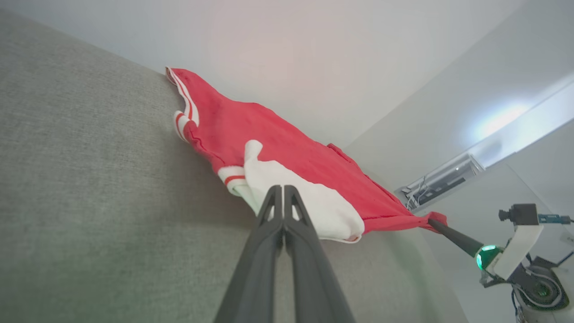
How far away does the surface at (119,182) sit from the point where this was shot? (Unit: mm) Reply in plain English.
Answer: The estimated depth of the surface at (119,182) from the camera is 148 mm.
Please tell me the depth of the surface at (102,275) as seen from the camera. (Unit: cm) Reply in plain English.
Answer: From the lens, the surface at (102,275) is about 11.3 cm away.
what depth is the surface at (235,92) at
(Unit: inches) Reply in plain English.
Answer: Measured from the camera, the surface at (235,92) is 18.6 in away.
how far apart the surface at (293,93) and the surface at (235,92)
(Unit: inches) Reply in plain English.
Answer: The distance separating the surface at (293,93) and the surface at (235,92) is roughly 5.4 in.
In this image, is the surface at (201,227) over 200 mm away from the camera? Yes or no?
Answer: No
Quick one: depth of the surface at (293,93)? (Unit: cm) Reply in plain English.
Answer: Relative to the camera, the surface at (293,93) sits at a depth of 52.9 cm.
